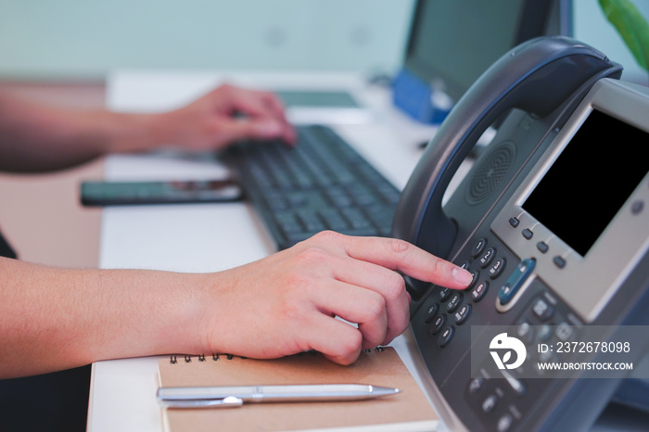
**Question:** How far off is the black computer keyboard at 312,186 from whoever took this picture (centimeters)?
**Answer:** 80.8cm

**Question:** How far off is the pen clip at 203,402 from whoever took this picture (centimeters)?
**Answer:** 53.2cm

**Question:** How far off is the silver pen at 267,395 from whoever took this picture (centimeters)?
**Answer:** 53.7cm

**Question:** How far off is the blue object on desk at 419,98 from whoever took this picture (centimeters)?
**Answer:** 109.6cm

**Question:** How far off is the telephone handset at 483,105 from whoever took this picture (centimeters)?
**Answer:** 60.5cm

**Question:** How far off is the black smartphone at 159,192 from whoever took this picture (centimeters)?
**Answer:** 80.8cm

